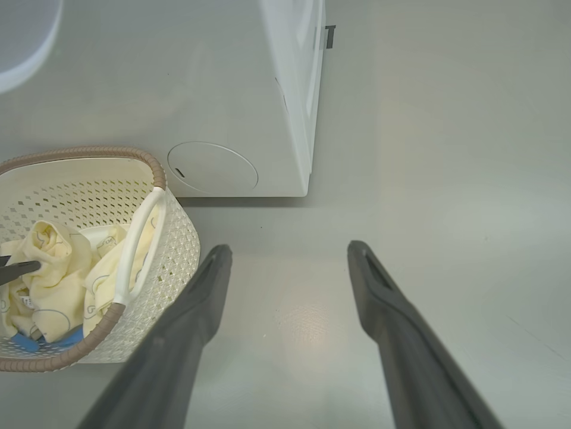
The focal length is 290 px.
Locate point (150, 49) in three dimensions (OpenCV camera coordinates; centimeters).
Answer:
(-10.0, -12.2, 21.6)

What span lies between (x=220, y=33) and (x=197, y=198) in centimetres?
27.4

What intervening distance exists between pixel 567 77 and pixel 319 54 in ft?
1.250

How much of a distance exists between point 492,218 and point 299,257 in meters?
0.235

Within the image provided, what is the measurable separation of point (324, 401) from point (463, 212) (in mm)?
267

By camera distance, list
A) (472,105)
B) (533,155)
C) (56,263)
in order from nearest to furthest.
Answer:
(56,263) < (533,155) < (472,105)

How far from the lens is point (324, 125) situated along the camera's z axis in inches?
18.37

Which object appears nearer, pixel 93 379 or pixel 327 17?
pixel 93 379

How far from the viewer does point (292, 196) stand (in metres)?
0.377

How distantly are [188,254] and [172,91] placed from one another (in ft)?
0.564

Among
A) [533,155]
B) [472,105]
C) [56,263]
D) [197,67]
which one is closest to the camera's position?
[197,67]

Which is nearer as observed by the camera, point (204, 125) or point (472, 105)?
point (204, 125)

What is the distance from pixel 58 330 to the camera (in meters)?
0.310

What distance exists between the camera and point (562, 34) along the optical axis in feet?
1.548

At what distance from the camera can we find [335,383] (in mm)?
294

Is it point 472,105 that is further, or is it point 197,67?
point 472,105

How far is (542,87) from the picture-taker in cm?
42.5

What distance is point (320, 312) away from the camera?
1.082 ft

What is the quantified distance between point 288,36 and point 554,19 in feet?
1.909

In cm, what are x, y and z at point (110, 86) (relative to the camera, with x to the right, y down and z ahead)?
(-15.0, -11.0, 25.1)

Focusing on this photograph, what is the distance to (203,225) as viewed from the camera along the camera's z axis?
418 mm

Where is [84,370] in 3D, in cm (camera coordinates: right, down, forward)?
(-24.0, 18.6, 34.9)

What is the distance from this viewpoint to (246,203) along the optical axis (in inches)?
16.59
